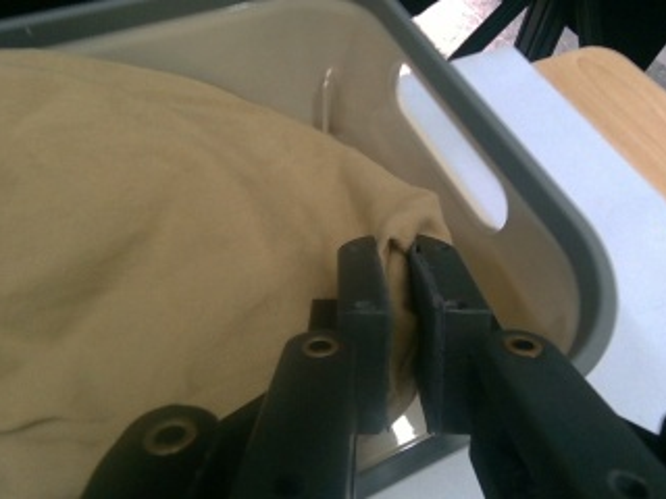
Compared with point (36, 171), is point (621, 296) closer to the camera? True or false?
false
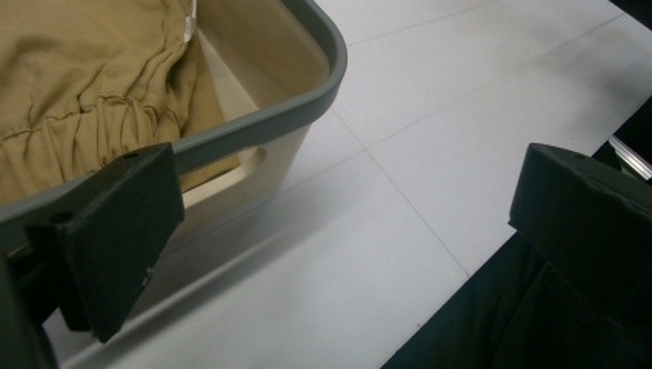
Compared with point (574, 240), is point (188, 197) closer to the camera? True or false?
false
